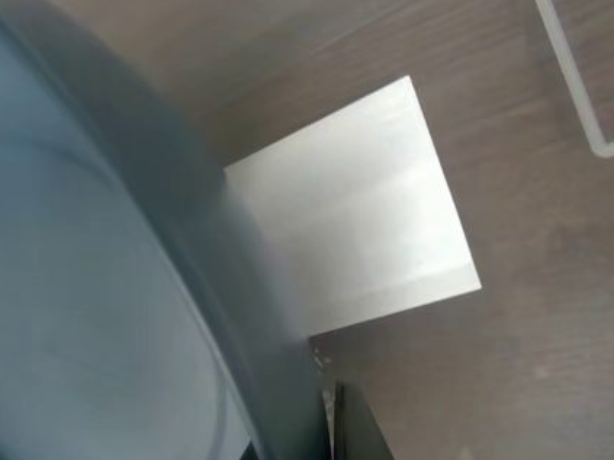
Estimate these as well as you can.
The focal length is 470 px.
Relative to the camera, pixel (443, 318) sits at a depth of 14.8 cm.
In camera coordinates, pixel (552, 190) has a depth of 13.6 cm.
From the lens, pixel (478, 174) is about 14.6 cm away.
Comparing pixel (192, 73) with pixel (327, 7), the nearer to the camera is pixel (327, 7).
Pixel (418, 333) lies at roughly 15.1 cm from the camera.
